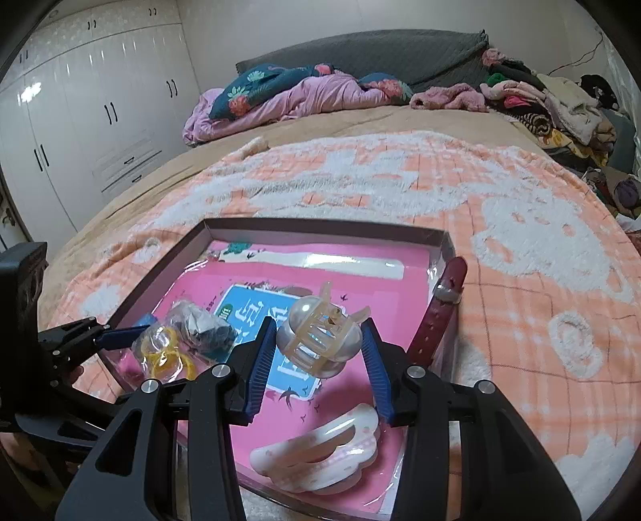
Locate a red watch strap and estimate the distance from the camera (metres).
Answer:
(437,321), 0.117 metres

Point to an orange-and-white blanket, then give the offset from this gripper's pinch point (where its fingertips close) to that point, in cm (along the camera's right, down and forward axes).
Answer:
[481,225], offset (19.9, -8.4, 12.3)

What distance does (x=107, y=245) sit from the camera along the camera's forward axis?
0.474 m

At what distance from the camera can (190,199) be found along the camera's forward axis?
20.21 inches

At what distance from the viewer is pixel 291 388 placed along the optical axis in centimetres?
15.7

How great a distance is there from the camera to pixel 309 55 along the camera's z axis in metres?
1.468

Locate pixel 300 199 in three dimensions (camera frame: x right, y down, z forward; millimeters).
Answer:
(-28, -98, 371)

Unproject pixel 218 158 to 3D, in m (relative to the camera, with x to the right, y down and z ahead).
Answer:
(-0.400, -0.419, 0.861)

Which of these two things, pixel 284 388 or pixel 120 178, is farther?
pixel 120 178

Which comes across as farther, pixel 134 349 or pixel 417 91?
pixel 417 91

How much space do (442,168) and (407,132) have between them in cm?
25.6

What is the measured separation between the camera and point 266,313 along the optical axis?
8.32 inches

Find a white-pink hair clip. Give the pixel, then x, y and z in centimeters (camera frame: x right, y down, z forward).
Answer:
(321,453), at (0.1, 10.0, 10.1)

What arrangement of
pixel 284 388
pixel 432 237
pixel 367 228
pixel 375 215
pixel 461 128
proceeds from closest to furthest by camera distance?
pixel 284 388 < pixel 432 237 < pixel 367 228 < pixel 375 215 < pixel 461 128

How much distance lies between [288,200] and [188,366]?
29.3 centimetres

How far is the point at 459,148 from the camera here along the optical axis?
0.461 m

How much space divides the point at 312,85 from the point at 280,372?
1.446m

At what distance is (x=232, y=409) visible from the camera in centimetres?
6.1

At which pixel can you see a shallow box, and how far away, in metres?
[160, 277], 0.255 metres

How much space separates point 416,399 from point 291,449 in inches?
3.26

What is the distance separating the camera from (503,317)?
15.6 cm
